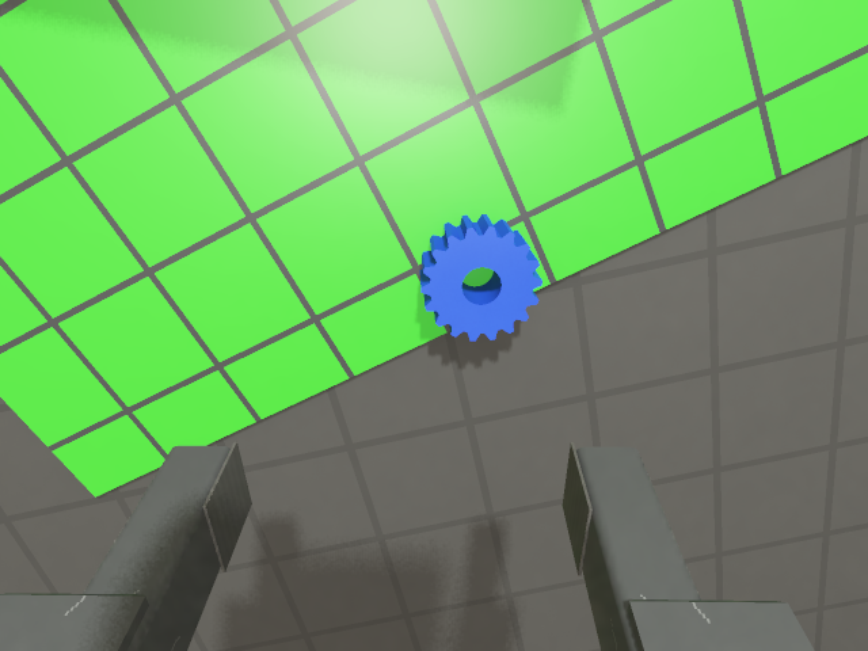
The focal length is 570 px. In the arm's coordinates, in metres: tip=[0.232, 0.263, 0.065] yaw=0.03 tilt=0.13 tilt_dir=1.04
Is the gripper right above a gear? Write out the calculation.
Gear: at (484, 299)
Spot straight below the gripper: (405, 317)
Gap right in the picture ~ 0.027 m
Gap up in the picture ~ 0.011 m
Picture right, in the arm's axes = (cos(yaw), sin(yaw)) = (cos(0.03), sin(0.03)) = (1.000, 0.030)
Picture up, in the arm's axes = (-sin(yaw), cos(yaw)) = (-0.030, 1.000)
Move = gap right * picture right + gap up * picture up = 0.027 * (1.000, 0.030) + 0.011 * (-0.030, 1.000) = (0.027, 0.012) m
New position = tip + move = (0.232, 0.263) + (0.027, 0.012) = (0.259, 0.275) m
Length of the move = sqrt(0.027**2 + 0.012**2) = 0.030 m
Lined up (within 0.02 m)? 0.030 >= 0.02, so no
